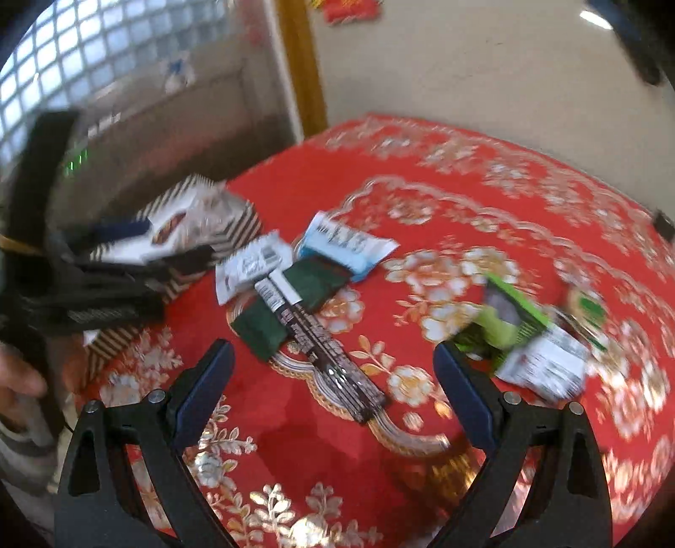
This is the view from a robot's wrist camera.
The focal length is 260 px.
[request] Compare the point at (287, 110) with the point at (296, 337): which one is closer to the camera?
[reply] The point at (296, 337)
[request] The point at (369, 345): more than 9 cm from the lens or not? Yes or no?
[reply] Yes
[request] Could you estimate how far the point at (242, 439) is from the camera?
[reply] Approx. 14.8 cm
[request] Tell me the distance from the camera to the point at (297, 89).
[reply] Approx. 58.8 cm
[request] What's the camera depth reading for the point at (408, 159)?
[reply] Approx. 37.1 cm
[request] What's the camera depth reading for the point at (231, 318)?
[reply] Approx. 22.0 cm
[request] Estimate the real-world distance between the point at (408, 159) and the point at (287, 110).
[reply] Approx. 47.7 cm
